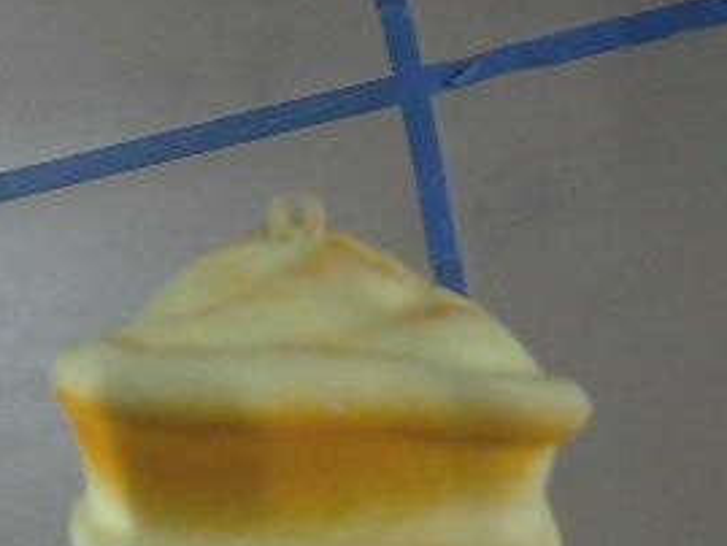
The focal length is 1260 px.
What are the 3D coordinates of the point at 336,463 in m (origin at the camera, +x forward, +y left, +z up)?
(0.137, 0.003, -0.021)

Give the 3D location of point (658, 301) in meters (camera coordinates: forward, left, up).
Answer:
(0.453, -0.102, -0.010)

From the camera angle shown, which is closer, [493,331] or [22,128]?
[493,331]

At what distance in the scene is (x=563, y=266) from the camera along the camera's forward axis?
0.446 metres

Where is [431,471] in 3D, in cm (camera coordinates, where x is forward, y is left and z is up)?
(14.0, -0.7, -2.2)

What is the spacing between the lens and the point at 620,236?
1.457 ft

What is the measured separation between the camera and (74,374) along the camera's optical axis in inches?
5.49

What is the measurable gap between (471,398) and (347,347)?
1.5 centimetres

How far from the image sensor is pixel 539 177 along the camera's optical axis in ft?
1.425

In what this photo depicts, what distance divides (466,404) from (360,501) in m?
0.016

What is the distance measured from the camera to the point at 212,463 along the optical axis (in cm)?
13.6

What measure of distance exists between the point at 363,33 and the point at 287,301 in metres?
0.276

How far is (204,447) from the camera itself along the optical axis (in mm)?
136

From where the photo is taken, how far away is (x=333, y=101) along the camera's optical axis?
41.9 cm

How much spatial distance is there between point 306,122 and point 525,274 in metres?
0.094

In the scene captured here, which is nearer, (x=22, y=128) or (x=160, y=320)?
(x=160, y=320)

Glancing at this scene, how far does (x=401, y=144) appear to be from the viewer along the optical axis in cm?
42.6

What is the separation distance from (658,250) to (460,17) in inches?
4.21

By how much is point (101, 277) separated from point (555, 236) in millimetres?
158

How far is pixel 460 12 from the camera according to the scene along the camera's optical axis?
16.26 inches
